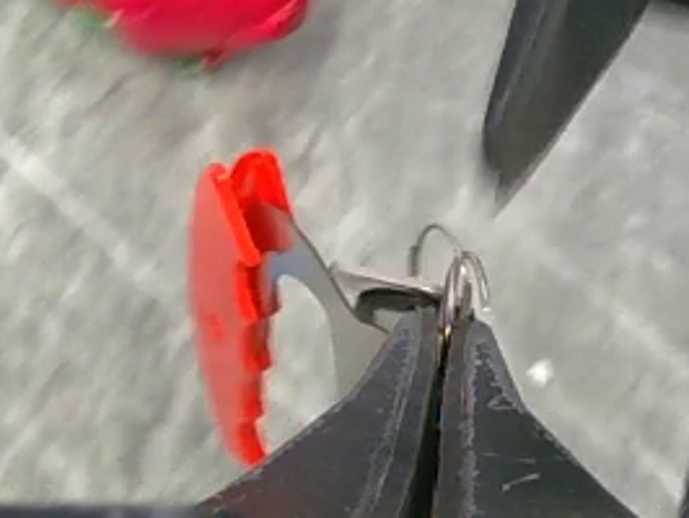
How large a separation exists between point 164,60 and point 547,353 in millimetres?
221

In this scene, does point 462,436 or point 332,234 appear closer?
point 462,436

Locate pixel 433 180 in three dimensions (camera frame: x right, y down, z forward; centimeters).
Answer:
(4.2, -3.7, 46.6)

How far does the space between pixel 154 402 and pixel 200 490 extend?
40 mm

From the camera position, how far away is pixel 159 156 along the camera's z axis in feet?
1.511

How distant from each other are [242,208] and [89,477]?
0.784 feet

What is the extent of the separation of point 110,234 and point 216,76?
3.58 inches

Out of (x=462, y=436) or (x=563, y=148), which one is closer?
(x=462, y=436)

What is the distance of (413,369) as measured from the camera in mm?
121

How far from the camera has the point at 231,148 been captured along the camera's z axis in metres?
0.465

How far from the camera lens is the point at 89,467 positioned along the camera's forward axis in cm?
40.5

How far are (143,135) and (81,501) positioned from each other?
15.9cm

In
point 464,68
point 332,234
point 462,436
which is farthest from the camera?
point 464,68

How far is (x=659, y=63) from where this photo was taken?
503mm

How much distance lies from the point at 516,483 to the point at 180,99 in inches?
16.02

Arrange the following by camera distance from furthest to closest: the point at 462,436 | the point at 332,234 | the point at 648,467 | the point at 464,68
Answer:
1. the point at 464,68
2. the point at 332,234
3. the point at 648,467
4. the point at 462,436

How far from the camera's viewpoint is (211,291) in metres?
0.227

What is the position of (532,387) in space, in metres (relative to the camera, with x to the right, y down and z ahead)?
(0.080, 0.054, 0.428)

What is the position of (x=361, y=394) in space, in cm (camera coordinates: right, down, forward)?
(0.2, 1.5, 11.2)

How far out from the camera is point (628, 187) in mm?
472

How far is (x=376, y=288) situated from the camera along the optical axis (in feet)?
0.565

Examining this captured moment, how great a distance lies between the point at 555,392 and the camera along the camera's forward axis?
1.406ft

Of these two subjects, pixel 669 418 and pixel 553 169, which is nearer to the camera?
pixel 669 418
